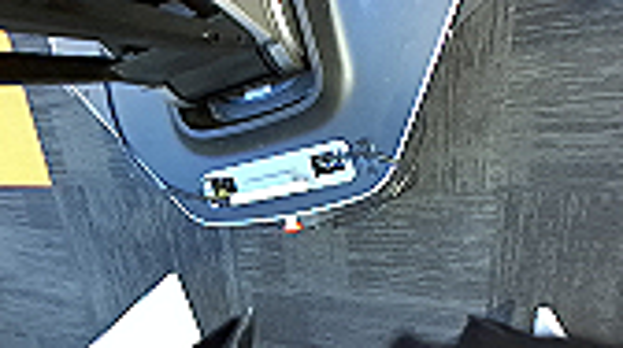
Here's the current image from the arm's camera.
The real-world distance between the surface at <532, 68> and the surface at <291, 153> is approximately 0.45 m.
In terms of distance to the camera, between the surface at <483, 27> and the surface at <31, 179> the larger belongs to the surface at <31, 179>.
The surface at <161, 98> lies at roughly 0.47 m from the camera.
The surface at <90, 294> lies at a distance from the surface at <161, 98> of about 0.93 m.
